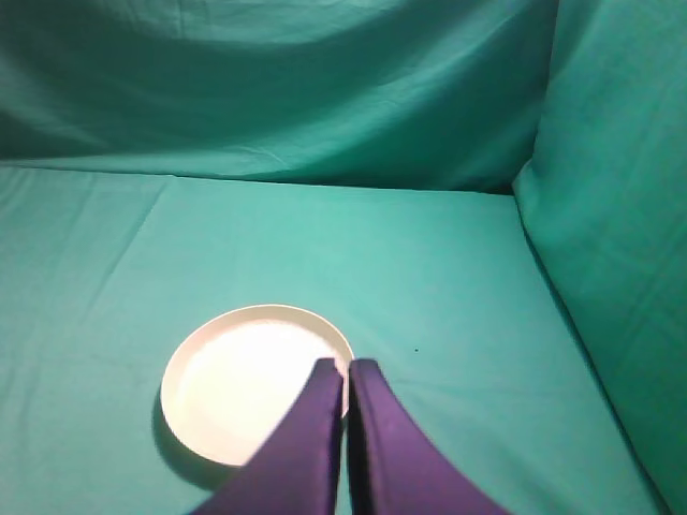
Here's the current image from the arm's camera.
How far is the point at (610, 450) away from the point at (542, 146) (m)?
roughly 0.399 m
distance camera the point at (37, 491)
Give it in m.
roughly 0.434 m
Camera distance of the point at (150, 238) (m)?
roughly 0.705 m
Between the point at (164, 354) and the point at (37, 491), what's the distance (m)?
roughly 0.160 m
